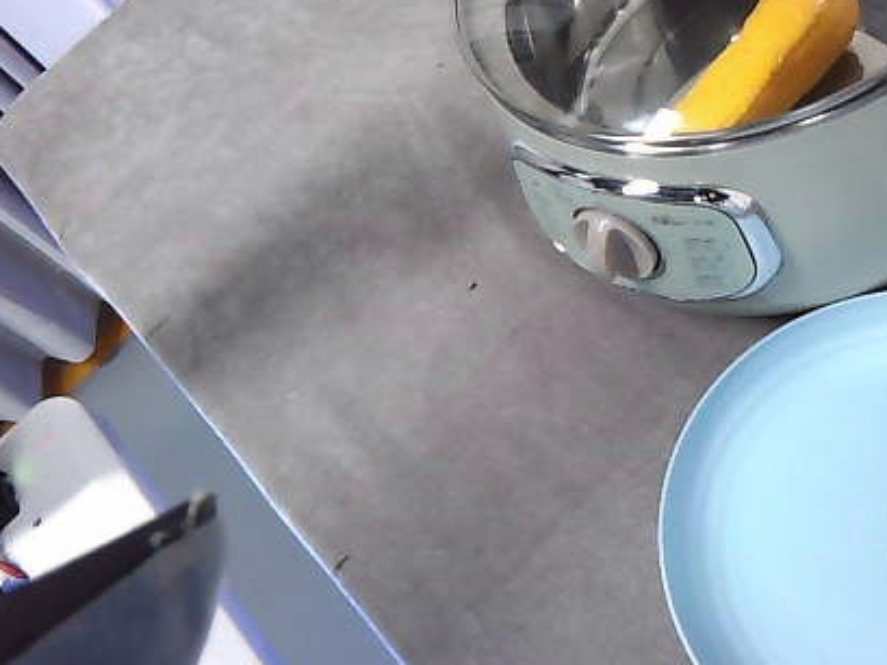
If the camera swivels sideways, in which direction, right or left, is the steamer lost before it is ever centred?
Options: right | left
left

Using screen coordinates where y increases downward, is the dy needed to move a cursor from the yellow-orange corn to the steamer negative or positive?
Options: positive | negative
positive

Which side should I shove the steamer from, right or left, so it slides out of the frame across the more distant side edge?
Options: left | right
right

